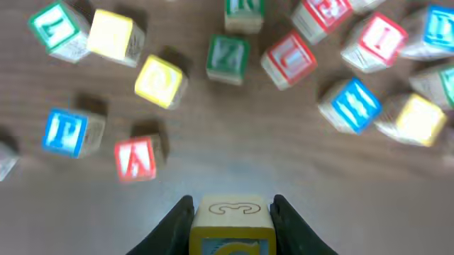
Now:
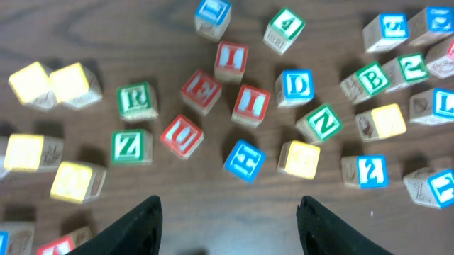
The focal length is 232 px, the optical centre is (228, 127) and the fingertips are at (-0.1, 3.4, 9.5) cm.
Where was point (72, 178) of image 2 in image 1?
[159, 77]
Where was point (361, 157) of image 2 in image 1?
out of view
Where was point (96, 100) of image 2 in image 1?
out of view
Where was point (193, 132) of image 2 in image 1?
[306, 57]
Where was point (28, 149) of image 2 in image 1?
[115, 31]
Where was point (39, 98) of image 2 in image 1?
out of view
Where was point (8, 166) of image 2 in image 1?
[90, 47]
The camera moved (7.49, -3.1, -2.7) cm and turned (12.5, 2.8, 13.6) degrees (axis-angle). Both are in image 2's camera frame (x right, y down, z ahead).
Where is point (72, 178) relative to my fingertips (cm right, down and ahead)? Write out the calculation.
In image 1: (159, 77)
Lens distortion: small
Without the rotation = (159, 77) rotated by (-12.5, -2.8, -13.6) degrees = (144, 146)
Shift in x = 144 - 72 = 72 px
Pixels from centre = 144 - 228 = -84 px
Depth = (focal length * move right - pixels from centre * move ahead) / shift = (232 * 7.49 - (-84) * (-2.7)) / 72 = (1737.68 - 226.8) / 72 = 1510.88 / 72 = 21.0 cm
Right of the camera ≈ -14.4 cm
Down from the camera ≈ 4.6 cm
Offset = (right, down, depth) - fingertips = (-14.4, 4.6, 21.0) - (-0.1, 3.4, 9.5) = (-14.3, 1.2, 11.5) cm
If I closed now, would that point be between the fingertips? no
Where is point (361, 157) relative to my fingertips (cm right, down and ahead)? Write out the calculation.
In image 1: out of view, so can't triangulate
Depth ≈ 22.3 cm
Right of the camera = (x - centre x) * depth / focal length = (361 - 228) * 22.3 / 232 = 12.8 cm
Down from the camera = (y - centre y) * depth / focal length = (157 - 127) * 22.3 / 232 = 2.9 cm
Offset = (right, down, depth) - fingertips = (12.8, 2.9, 22.3) - (-0.1, 3.4, 9.5) = (12.9, -0.5, 12.8) cm
If I closed now, would that point be between the fingertips? no
